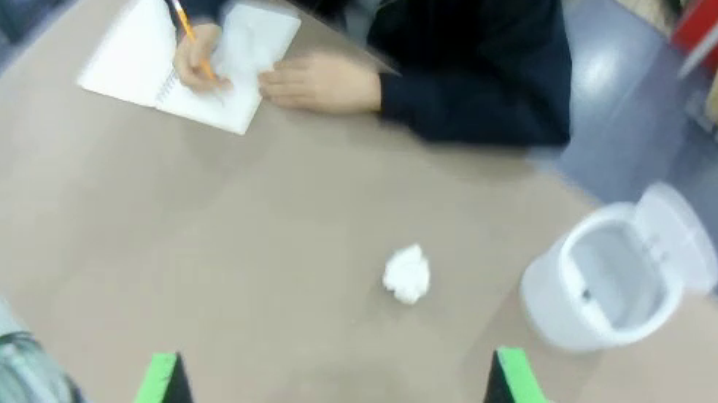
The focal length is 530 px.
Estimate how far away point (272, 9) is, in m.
0.74
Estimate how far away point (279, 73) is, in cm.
65.9
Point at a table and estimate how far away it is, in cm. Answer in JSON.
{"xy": [212, 241], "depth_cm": 62.8}
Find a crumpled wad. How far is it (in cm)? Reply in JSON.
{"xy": [407, 273], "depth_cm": 60.1}
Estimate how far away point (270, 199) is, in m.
0.65
